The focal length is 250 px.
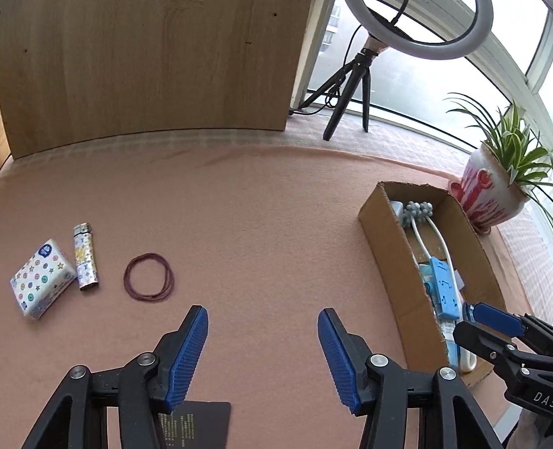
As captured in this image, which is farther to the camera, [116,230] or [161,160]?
[161,160]

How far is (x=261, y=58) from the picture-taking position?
1.051ft

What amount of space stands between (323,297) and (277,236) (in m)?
0.09

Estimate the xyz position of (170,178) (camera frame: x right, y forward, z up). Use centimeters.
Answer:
(-13.7, 29.9, 6.3)

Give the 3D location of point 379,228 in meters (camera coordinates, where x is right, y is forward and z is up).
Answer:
(0.124, 0.279, -0.004)

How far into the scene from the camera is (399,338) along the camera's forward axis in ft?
0.76

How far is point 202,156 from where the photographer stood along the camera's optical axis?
33.4 centimetres

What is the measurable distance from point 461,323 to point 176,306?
0.788ft

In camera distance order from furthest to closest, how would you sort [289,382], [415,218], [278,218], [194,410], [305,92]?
[305,92]
[415,218]
[278,218]
[289,382]
[194,410]

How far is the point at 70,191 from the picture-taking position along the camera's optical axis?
0.826 feet

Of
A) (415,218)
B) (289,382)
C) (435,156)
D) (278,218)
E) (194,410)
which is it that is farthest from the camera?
(435,156)

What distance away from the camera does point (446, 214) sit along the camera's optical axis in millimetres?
334

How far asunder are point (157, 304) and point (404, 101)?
2.435 feet

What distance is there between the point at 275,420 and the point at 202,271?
0.16m

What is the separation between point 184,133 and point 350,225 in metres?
0.29

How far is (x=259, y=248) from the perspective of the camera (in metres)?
0.27

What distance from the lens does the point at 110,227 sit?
237mm

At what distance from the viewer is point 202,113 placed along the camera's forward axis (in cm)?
36.3

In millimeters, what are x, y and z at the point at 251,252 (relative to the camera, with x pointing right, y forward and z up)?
(-27, 259, -29)

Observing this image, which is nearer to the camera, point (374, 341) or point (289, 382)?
point (289, 382)

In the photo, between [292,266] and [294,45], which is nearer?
[292,266]

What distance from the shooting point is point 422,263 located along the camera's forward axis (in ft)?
0.99

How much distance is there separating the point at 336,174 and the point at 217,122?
21.1 centimetres
